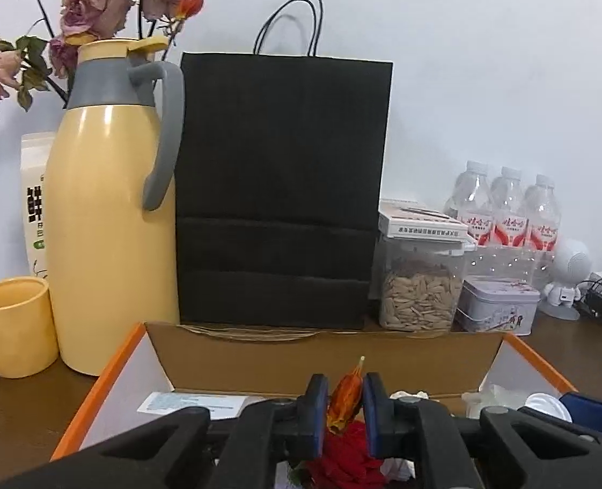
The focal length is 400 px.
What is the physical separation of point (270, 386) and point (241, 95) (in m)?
0.324

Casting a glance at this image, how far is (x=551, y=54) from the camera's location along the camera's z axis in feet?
1.735

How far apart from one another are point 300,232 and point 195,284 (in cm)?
14.5

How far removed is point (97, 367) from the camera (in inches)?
13.34

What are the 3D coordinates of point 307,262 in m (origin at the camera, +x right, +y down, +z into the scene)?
(0.007, 0.022, 0.481)

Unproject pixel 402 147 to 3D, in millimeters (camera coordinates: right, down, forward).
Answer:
(146, -146, 569)

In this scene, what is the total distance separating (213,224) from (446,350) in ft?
0.976

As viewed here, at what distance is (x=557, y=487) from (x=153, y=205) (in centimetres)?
33.8

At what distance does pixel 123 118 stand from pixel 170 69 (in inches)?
2.48

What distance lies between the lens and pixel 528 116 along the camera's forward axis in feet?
1.825

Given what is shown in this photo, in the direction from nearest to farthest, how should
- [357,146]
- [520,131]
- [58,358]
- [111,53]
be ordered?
[111,53]
[58,358]
[357,146]
[520,131]

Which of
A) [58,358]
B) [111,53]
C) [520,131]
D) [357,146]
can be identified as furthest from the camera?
[520,131]

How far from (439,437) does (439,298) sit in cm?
42.7

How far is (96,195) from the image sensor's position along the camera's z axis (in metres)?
0.312

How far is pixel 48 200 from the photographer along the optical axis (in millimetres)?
318

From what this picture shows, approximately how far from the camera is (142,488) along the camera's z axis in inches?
2.22

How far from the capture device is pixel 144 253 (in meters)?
0.344

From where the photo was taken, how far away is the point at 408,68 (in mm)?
541

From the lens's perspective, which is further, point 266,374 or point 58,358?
point 58,358

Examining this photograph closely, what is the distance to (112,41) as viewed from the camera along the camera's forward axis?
30.3cm

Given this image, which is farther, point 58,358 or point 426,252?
point 426,252

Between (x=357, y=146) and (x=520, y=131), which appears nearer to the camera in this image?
(x=357, y=146)

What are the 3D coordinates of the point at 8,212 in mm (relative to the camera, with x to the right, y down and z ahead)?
(-519, -71, 568)
